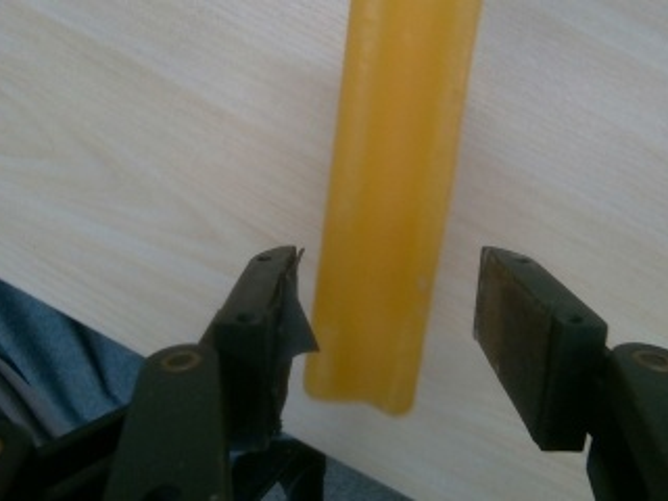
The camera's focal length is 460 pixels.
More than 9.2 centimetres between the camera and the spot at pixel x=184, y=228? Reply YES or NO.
YES
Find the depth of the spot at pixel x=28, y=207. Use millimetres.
186 millimetres
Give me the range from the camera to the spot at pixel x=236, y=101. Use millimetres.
170 millimetres
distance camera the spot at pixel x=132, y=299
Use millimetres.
189 millimetres
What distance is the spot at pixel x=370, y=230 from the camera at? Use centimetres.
12.9 centimetres
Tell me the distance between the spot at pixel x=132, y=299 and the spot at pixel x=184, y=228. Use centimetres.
3.8 centimetres
